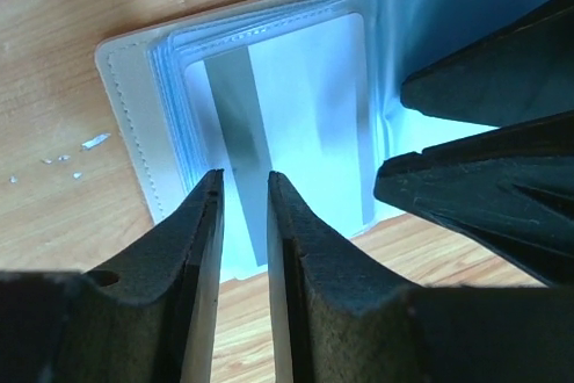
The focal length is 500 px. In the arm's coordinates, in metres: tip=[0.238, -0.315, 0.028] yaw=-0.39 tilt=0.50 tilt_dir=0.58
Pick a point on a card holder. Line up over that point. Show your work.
Card holder: pixel (252, 86)
Where the gripper would land: (232, 157)
Offset right in the picture ≈ 0.006 m
Offset up in the picture ≈ 0.024 m
Picture right, in the arm's axes = (cos(yaw), sin(yaw)) = (cos(-0.39), sin(-0.39)) = (0.925, -0.380)
Picture up, in the arm's axes = (-sin(yaw), cos(yaw)) = (0.380, 0.925)
Move = offset right * picture right + offset up * picture up = 0.006 * (0.925, -0.380) + 0.024 * (0.380, 0.925) = (0.015, 0.020) m
Goal = tip + move = (0.238, -0.315) + (0.015, 0.020) = (0.253, -0.295) m
Distance to move = sqrt(0.015^2 + 0.020^2) = 0.025 m
Lined up already (within 0.02 m)? 0.025 >= 0.02, so no
